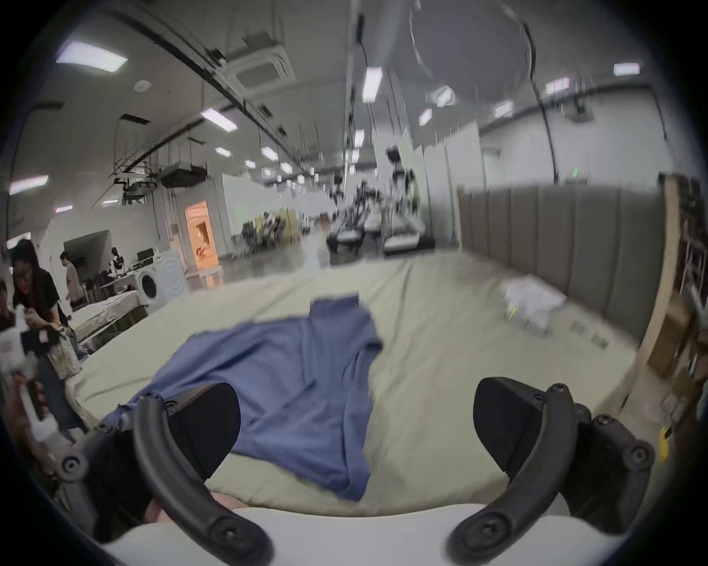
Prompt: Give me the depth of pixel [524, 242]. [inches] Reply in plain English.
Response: The depth at pixel [524, 242] is 23.8 inches.

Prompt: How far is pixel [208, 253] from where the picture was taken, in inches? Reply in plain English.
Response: Seen from the camera, pixel [208, 253] lies at a depth of 271.3 inches.

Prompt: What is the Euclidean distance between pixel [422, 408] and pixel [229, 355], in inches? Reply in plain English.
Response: From pixel [422, 408] to pixel [229, 355] it is 18.2 inches.

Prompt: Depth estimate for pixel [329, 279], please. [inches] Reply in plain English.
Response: The camera is separated from pixel [329, 279] by 40.1 inches.

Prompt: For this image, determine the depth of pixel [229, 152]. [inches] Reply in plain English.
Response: Seen from the camera, pixel [229, 152] lies at a depth of 267.9 inches.

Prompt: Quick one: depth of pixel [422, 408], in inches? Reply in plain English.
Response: Looking through the camera, pixel [422, 408] is about 11.1 inches away.

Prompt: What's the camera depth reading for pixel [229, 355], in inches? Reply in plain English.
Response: The range from the camera to pixel [229, 355] is 18.1 inches.

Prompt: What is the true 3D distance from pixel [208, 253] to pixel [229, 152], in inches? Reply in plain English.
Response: The direct distance between pixel [208, 253] and pixel [229, 152] works out to 174.4 inches.

